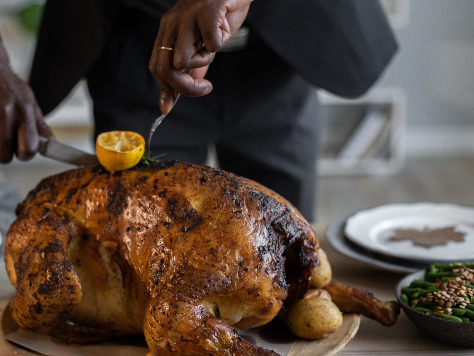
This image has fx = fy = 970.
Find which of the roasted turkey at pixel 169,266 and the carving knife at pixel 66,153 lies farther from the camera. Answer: The carving knife
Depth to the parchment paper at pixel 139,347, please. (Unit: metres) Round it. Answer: 1.02 m
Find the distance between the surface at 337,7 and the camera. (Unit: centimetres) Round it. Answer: 139 cm
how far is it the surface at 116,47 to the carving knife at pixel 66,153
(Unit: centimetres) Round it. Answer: 38 cm
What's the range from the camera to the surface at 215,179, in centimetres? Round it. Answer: 102 cm
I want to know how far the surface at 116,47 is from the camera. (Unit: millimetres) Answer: 1465 mm
